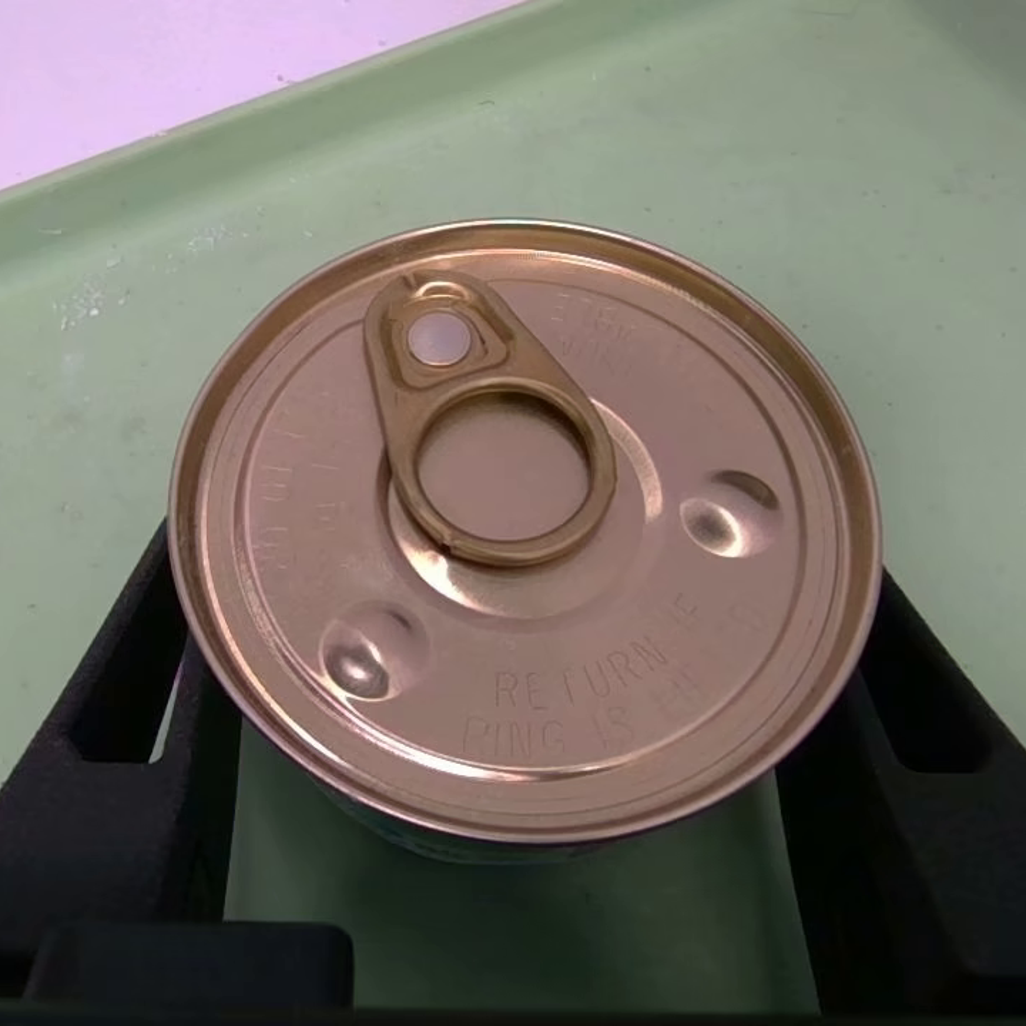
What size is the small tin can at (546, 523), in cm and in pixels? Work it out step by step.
Real size ≈ 6.6 cm
Edges: (198, 644), (850, 418)
Size in the image = √((850 - 198)² + (644 - 418)²) = 690 px
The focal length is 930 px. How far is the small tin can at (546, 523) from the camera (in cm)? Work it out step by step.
Distance from the camera = focal length × real size / size in the image = 930 × 6.6 / 690 = 8.9 cm
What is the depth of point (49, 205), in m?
0.153
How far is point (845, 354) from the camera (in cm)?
13.5
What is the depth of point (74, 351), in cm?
14.6
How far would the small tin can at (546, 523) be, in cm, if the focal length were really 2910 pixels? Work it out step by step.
Distance from the camera = focal length × real size / size in the image = 2910 × 6.6 / 690 = 27.8 cm
